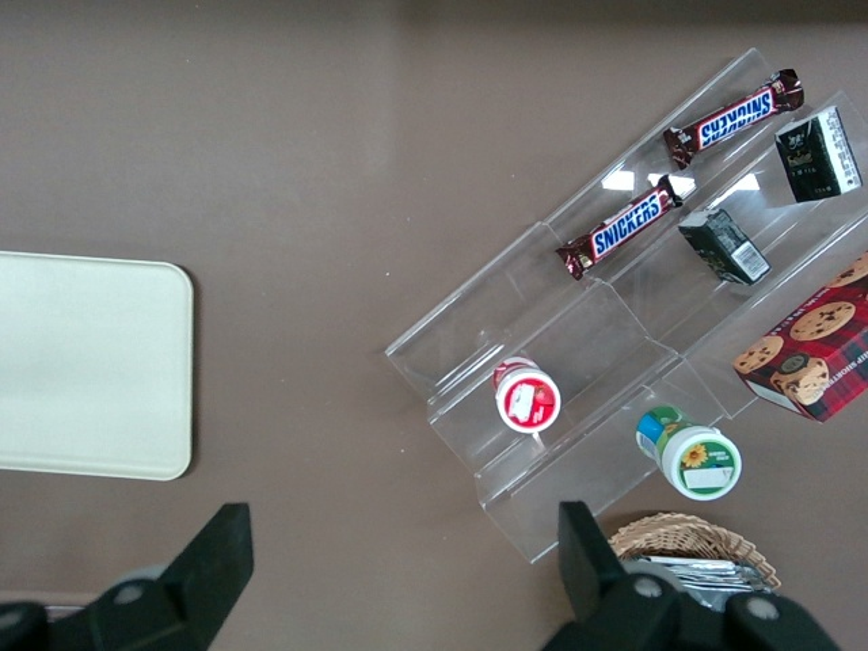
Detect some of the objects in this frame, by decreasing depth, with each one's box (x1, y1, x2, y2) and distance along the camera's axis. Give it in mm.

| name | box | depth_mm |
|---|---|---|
| clear plastic tray | [387, 50, 868, 560] | 599 |
| wicker basket | [609, 513, 781, 589] | 597 |
| chocolate bar | [556, 175, 682, 279] | 524 |
| chocolate bar | [678, 209, 770, 285] | 481 |
| white green-label cup | [636, 406, 742, 500] | 373 |

